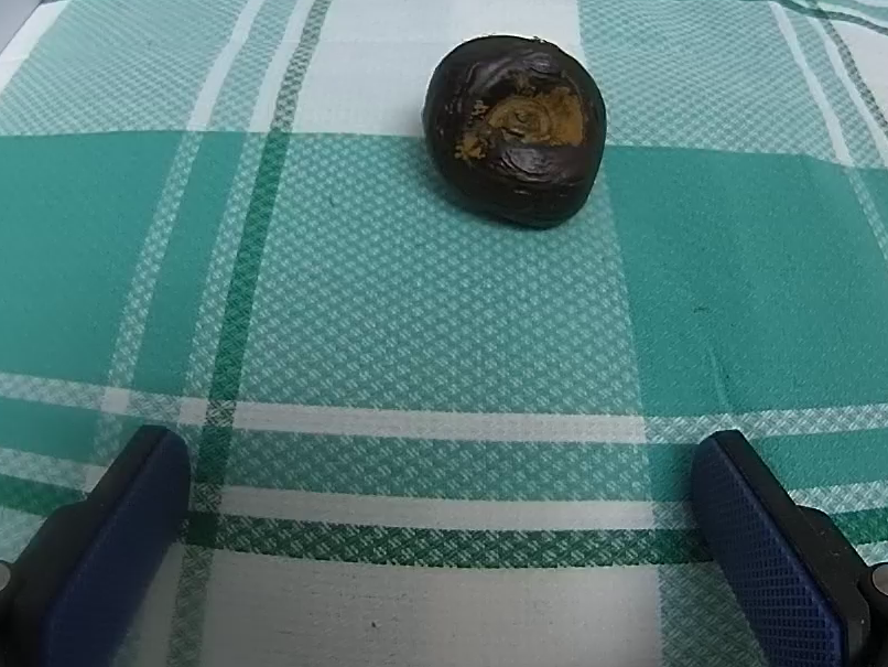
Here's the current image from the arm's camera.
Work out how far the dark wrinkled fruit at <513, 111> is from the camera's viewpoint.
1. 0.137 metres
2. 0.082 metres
1
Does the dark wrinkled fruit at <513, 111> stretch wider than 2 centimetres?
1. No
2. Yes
2
